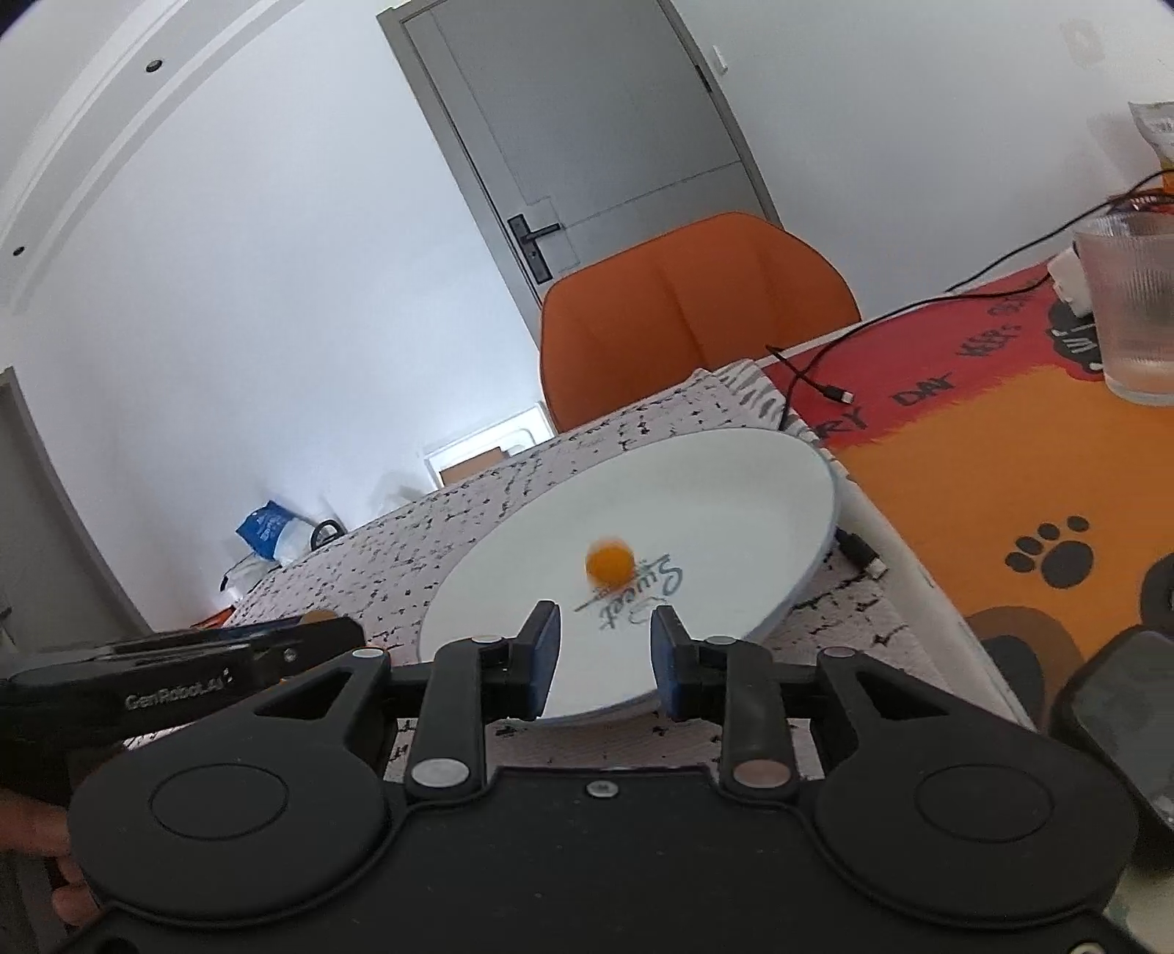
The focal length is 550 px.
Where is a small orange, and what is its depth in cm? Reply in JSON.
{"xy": [609, 558], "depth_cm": 26.9}
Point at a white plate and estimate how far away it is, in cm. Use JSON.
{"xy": [727, 518], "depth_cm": 27.4}
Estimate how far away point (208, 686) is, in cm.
12.0
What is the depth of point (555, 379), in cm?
74.5
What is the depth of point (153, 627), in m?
2.220
